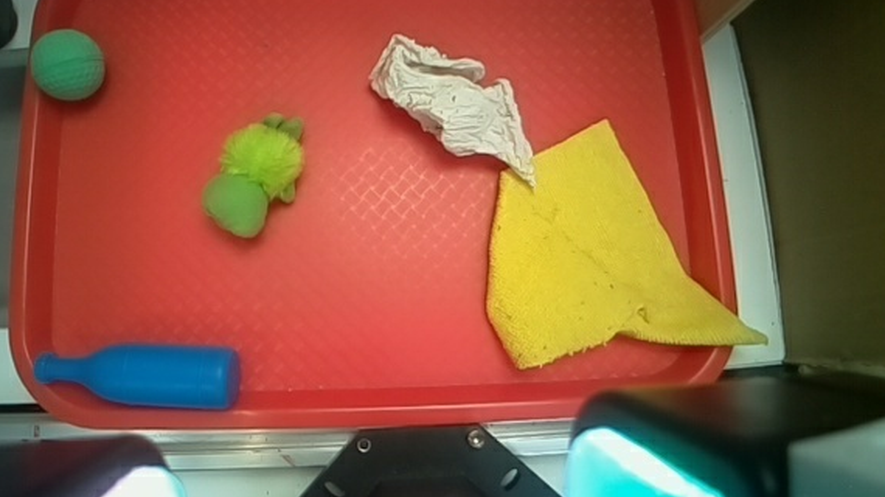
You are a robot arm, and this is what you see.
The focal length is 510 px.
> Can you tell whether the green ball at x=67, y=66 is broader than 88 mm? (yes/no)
no
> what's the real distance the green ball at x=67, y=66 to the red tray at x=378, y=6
My estimate is 179 mm.
